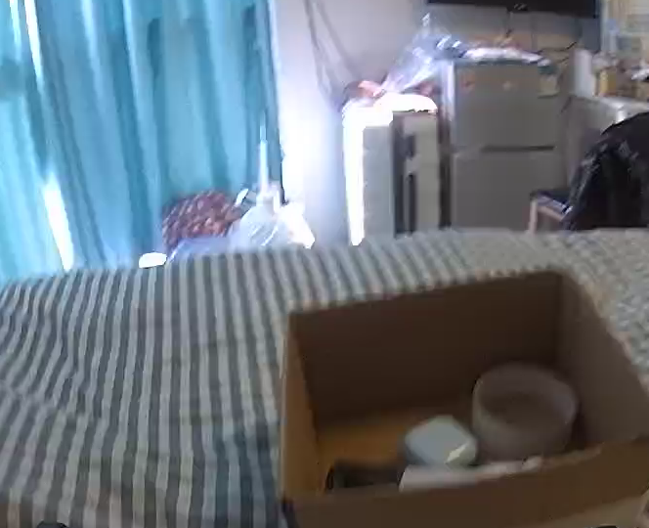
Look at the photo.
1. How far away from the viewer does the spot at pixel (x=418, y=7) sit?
Approximately 213.6 cm
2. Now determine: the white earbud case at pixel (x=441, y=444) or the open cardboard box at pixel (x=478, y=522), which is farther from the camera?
The white earbud case
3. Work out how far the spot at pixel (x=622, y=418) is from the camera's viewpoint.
Approximately 34.1 cm
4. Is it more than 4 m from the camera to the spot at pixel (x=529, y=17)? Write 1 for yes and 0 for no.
0
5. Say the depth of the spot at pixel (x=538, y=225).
Approximately 174.2 cm
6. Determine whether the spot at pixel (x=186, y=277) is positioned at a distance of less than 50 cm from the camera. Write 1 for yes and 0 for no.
0
